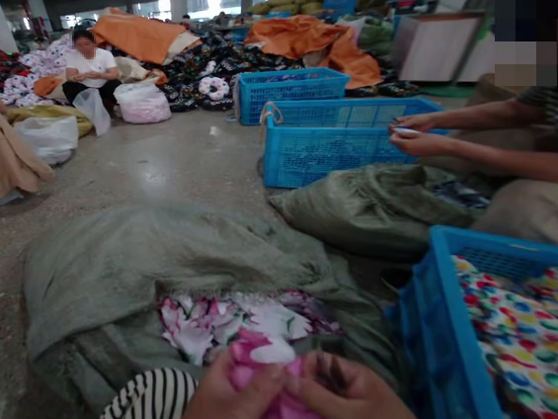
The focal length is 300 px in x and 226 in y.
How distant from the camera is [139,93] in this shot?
6.802 feet

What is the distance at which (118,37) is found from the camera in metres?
2.480

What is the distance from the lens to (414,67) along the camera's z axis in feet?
9.604

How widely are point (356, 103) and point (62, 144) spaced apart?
1651mm

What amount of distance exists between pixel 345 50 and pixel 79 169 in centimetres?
308.8

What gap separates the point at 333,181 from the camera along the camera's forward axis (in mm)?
1156

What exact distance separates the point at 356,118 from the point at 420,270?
1.227m

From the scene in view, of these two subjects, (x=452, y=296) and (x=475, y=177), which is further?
(x=475, y=177)

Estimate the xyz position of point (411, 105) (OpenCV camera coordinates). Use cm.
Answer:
(63.9, -69.8, 177.6)

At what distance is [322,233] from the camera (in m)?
1.213

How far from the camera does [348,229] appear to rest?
1.125 m

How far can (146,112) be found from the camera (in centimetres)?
207.0

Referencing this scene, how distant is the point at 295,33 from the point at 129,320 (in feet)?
12.679

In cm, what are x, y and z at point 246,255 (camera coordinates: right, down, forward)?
(-8.6, 15.6, 85.3)

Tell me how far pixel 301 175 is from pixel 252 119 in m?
1.074

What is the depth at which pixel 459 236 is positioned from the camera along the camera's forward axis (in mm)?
814

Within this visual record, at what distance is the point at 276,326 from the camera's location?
2.702 feet

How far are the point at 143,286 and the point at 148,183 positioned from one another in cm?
90.1

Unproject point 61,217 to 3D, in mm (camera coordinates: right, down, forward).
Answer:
(-923, 86, 1160)
